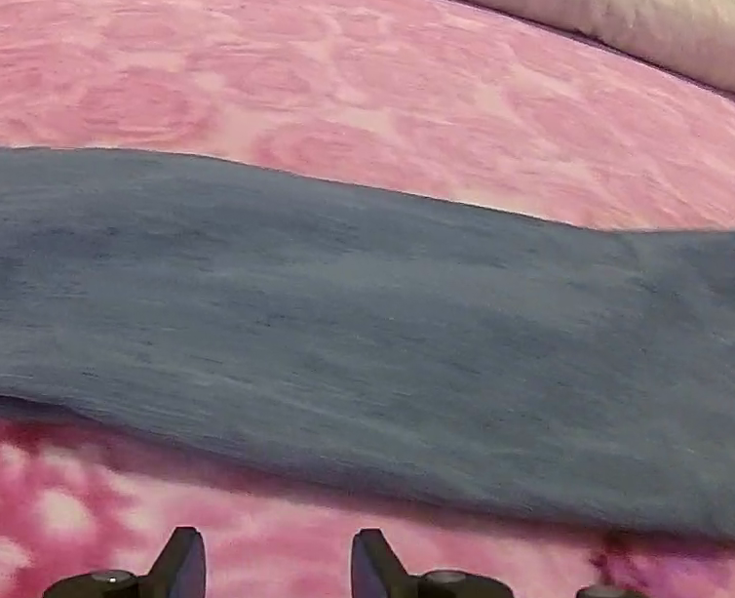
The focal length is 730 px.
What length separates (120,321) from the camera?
0.25 metres

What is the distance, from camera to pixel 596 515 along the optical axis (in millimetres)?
238

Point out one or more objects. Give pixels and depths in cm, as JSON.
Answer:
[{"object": "pink floral bed", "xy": [96, 38], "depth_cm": 49.6}]

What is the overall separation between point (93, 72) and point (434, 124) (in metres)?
0.23

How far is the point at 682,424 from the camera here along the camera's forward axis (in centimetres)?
28.9

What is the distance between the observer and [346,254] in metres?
0.33

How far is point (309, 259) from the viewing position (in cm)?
31.4

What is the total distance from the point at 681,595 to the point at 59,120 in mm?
396

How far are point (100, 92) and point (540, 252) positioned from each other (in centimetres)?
28.5

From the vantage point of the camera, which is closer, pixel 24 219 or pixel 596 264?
pixel 24 219

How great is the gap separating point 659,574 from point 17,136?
15.02 inches

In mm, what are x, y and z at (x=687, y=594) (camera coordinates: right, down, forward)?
(120, 103, 232)

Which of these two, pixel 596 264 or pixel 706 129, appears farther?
pixel 706 129

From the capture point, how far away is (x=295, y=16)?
61.7 centimetres

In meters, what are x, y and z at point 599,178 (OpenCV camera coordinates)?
(0.170, -0.090, 0.511)

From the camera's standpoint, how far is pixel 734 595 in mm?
236

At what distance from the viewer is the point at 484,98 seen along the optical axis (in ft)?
1.86

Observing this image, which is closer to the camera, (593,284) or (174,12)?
(593,284)
